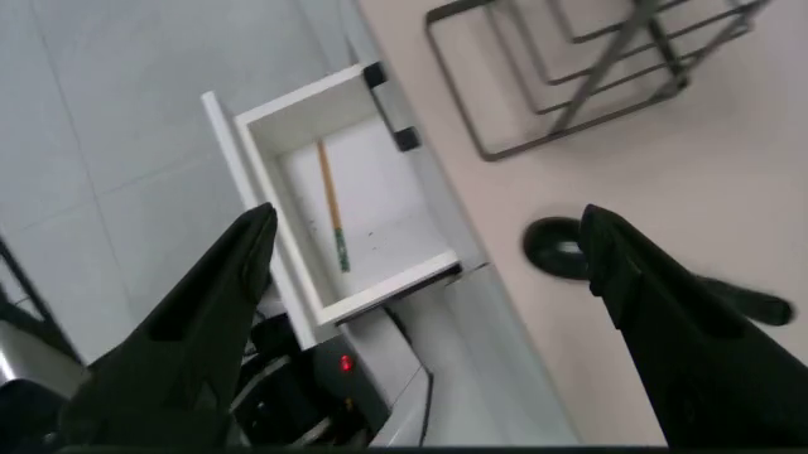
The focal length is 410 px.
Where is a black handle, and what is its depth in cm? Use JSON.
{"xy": [399, 134], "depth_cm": 42.4}
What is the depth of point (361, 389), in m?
0.786
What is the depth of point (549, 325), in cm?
26.2
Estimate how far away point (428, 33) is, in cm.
29.6
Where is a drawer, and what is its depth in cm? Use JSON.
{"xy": [402, 256], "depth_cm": 68.1}
